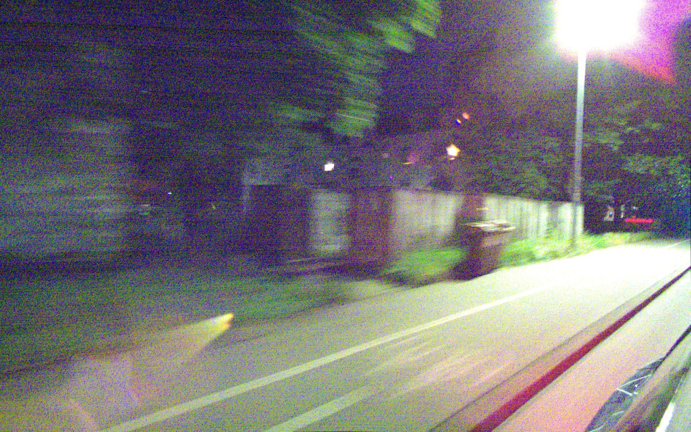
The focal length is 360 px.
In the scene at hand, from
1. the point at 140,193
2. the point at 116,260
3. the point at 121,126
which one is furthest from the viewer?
the point at 140,193

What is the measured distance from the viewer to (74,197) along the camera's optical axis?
28.0 feet

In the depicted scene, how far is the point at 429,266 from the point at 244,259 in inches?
197

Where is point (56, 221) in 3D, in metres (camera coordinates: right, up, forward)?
(-6.63, -0.22, 8.33)

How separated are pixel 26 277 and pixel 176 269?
2472mm

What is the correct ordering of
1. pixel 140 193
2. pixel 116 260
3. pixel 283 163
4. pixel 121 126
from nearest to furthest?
pixel 116 260 → pixel 121 126 → pixel 140 193 → pixel 283 163

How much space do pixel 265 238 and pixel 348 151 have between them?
73.6 ft

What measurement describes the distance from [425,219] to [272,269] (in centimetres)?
385

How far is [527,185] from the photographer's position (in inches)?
798

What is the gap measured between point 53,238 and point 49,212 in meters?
0.56

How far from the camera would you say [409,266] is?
23.6 feet

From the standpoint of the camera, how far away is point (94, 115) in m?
8.78

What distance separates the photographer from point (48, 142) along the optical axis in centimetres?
716

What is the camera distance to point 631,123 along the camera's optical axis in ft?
66.7

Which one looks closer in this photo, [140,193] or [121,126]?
[121,126]

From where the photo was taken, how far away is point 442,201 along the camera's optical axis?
9.25 metres

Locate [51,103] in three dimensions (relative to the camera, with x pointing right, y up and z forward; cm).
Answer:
(-542, 195, 669)

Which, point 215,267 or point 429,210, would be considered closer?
point 215,267

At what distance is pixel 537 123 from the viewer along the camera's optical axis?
2065cm

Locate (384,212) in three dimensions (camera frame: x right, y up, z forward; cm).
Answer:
(96, -1, 793)

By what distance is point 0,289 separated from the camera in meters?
5.55

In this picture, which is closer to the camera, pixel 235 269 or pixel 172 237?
pixel 235 269

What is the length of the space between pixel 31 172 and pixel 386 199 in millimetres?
7949
